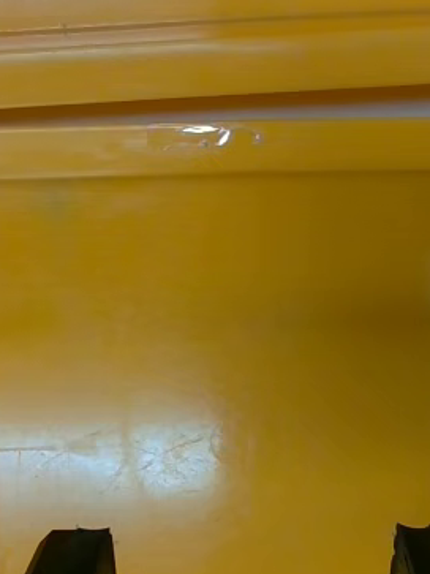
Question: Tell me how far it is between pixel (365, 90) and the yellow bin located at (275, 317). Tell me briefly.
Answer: Best guess: 9.9 centimetres.

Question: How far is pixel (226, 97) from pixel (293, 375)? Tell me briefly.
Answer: About 12.4 centimetres, straight-line.

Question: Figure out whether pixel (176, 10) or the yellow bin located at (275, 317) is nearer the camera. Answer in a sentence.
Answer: Pixel (176, 10) is nearer the lens.

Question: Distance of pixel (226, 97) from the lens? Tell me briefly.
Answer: Roughly 21.0 centimetres.

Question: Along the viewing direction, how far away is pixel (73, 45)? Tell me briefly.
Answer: Maybe 21.7 centimetres.

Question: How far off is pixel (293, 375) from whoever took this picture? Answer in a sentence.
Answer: I'd estimate 27.1 centimetres.

